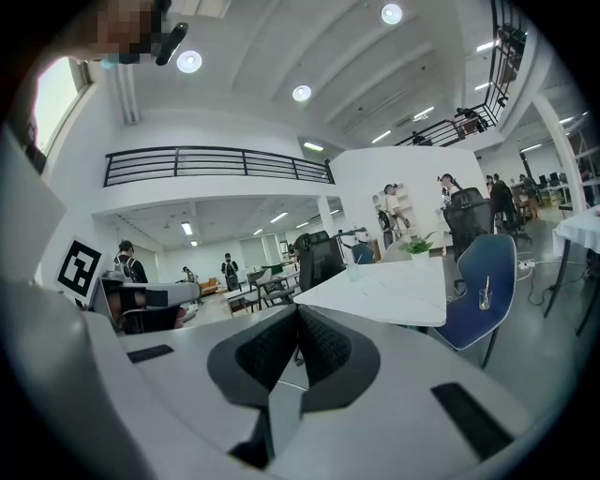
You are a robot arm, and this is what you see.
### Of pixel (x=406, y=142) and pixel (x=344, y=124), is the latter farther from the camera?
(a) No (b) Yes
(b) Yes

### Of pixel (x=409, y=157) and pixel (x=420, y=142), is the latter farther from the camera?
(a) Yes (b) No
(a) Yes

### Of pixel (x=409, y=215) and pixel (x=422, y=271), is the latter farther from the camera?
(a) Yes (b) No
(b) No

